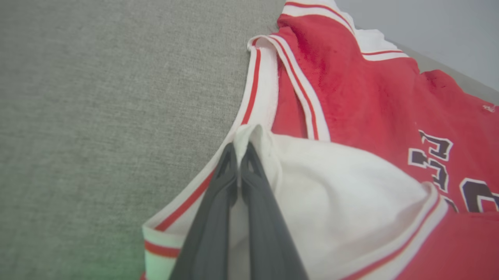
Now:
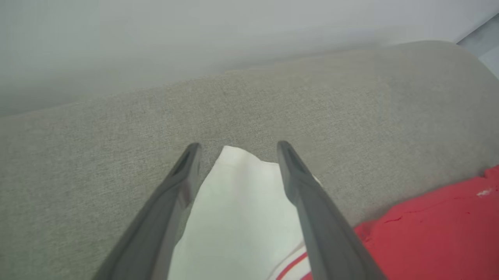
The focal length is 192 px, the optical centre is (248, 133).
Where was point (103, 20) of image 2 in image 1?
out of view
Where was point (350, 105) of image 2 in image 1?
[422, 60]
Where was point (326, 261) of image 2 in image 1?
on the gripper
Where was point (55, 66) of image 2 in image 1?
out of view
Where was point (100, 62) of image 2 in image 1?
out of view
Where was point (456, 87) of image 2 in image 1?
out of view
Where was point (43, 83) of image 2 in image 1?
out of view
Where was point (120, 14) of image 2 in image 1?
out of view
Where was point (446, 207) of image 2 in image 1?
out of view
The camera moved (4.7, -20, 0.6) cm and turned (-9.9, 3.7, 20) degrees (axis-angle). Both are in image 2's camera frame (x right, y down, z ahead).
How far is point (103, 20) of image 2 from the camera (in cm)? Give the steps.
In image 1: out of view, so can't triangulate
Depth by eye ≈ 26.3 cm
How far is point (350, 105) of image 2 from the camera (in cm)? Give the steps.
In image 1: (422, 60)
Lens distortion: too large to triangulate
Depth by eye ≈ 25.8 cm
